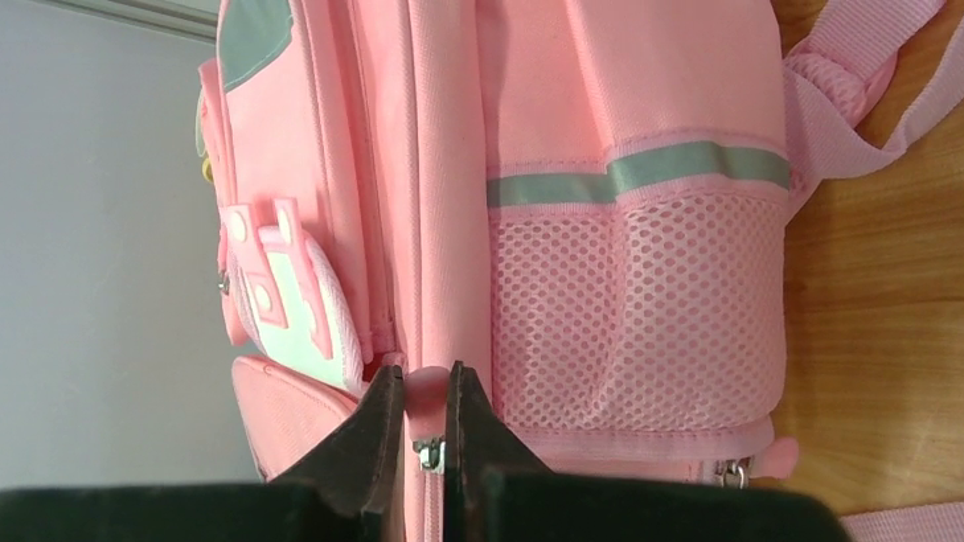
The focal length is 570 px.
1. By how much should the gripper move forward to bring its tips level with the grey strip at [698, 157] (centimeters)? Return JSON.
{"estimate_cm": 4.4}
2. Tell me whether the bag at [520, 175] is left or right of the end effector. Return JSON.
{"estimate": "right"}
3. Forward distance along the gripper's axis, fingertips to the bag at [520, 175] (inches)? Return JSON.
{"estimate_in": 2.0}
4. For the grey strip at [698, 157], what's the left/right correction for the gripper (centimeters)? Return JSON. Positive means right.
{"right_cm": 7.8}
